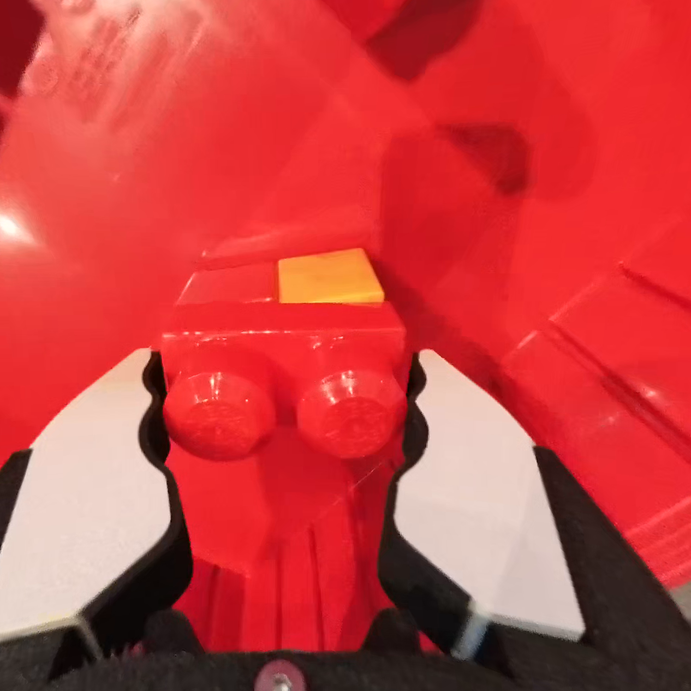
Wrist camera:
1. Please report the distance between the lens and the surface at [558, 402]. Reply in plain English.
17.7 centimetres, roughly.
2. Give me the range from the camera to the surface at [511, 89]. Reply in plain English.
15.7 centimetres.
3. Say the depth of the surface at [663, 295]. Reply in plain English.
17.3 centimetres, roughly.
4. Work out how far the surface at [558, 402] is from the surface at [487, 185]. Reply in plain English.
Straight line: 8.5 centimetres.
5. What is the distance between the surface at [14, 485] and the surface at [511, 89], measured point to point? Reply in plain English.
Around 17.6 centimetres.
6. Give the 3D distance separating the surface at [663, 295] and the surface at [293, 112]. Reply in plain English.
Best guess: 14.4 centimetres.
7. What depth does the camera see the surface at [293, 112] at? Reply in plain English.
Maybe 14.9 centimetres.
